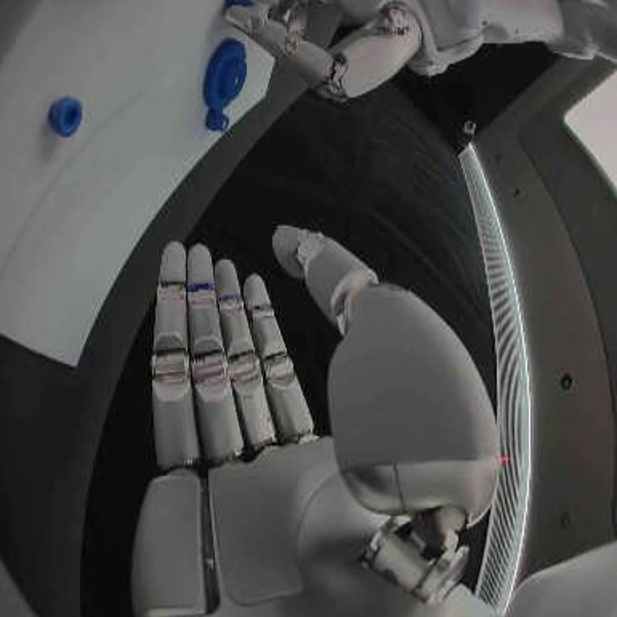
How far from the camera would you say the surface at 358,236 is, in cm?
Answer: 88 cm
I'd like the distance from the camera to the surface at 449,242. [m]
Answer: 1.24 m
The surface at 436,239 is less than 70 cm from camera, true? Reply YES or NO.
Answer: NO
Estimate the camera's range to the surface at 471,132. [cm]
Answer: 184 cm
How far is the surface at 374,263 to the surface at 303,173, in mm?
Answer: 430 mm
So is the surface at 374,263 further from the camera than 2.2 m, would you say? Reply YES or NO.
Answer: NO
